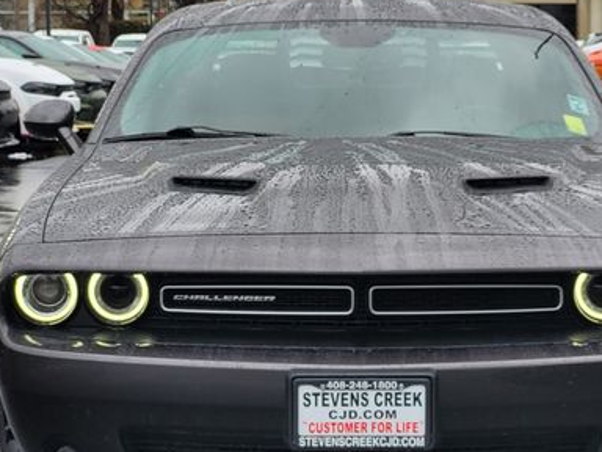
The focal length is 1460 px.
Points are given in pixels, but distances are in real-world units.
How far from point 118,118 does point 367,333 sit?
5.54 ft

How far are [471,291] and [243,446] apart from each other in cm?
62

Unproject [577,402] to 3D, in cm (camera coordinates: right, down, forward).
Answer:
(61, 39, 322)

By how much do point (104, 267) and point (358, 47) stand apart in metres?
1.74

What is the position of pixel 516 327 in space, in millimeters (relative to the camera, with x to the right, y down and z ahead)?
(491, 230, 3315)

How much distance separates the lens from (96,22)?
2603 inches

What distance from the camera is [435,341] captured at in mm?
3284

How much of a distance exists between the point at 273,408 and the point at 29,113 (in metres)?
2.27

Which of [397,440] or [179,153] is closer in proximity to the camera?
[397,440]

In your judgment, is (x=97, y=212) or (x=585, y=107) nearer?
(x=97, y=212)

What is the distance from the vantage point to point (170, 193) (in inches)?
147

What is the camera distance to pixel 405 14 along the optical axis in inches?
198

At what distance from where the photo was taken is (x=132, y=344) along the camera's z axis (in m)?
3.34

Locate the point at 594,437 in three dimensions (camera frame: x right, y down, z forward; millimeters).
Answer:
(667, 479, 3297)

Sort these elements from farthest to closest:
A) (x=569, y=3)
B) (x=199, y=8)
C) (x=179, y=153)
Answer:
1. (x=569, y=3)
2. (x=199, y=8)
3. (x=179, y=153)

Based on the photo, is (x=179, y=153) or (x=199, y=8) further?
(x=199, y=8)

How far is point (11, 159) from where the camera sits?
58.5ft

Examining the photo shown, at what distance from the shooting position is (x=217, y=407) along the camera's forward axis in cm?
322

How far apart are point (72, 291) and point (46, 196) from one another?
20.2 inches

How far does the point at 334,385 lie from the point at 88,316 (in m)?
0.63

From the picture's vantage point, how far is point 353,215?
11.4 feet

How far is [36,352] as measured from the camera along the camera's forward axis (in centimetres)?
337

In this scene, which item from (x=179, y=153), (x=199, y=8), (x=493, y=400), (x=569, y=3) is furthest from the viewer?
(x=569, y=3)
